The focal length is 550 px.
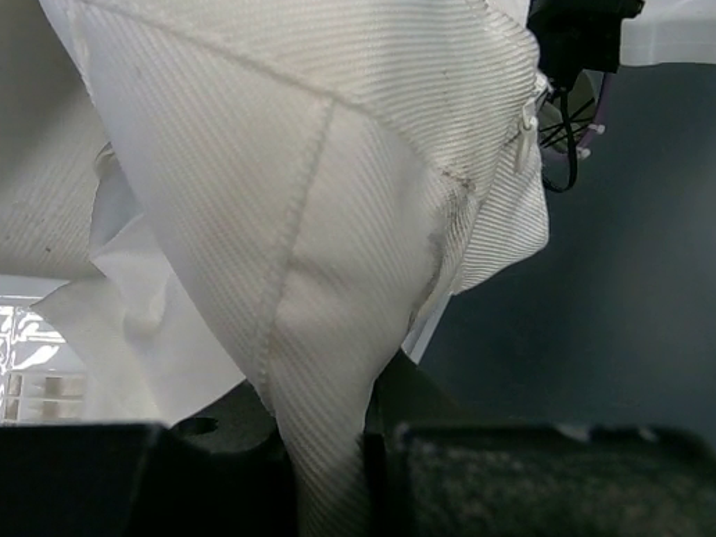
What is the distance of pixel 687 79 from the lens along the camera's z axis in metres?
0.574

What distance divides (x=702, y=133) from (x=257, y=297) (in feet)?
2.172

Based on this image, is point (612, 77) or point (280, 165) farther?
point (612, 77)

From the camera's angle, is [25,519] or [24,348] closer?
[25,519]

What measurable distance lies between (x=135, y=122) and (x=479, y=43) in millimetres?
50

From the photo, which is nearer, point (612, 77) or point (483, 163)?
point (483, 163)

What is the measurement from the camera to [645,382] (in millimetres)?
553

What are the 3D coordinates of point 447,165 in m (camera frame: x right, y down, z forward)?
(0.013, -0.015, 0.081)

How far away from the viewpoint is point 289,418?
7.7cm

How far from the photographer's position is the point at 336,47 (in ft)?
0.211

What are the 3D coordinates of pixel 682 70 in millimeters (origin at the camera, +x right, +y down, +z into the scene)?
(350, -215, 572)

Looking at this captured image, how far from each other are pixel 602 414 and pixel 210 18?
22.24 inches

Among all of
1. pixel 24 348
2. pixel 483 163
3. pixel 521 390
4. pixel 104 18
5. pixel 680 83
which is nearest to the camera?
pixel 104 18

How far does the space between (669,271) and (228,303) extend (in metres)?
0.602

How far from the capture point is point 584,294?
0.525m

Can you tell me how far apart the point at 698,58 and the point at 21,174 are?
1.495ft

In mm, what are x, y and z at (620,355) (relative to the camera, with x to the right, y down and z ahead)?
(264, 88, 541)

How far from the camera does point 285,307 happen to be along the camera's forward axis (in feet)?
0.228

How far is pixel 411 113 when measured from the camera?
7.3 centimetres

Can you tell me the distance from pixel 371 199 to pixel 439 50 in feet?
0.077

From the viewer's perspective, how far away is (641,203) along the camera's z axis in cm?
55.1

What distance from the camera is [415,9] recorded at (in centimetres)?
6.9

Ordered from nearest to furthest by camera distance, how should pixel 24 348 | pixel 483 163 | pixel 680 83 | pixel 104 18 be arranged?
pixel 104 18 → pixel 483 163 → pixel 24 348 → pixel 680 83
